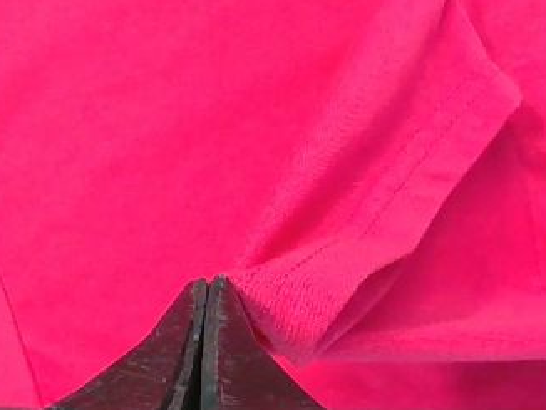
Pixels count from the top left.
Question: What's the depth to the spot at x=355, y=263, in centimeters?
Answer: 21.2cm

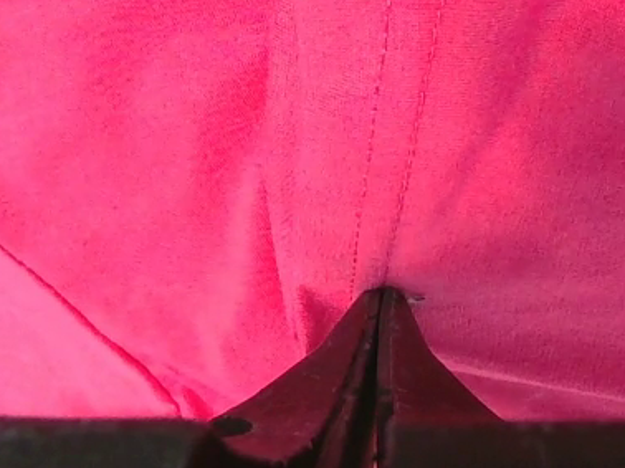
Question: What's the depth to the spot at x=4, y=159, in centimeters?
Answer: 15.5cm

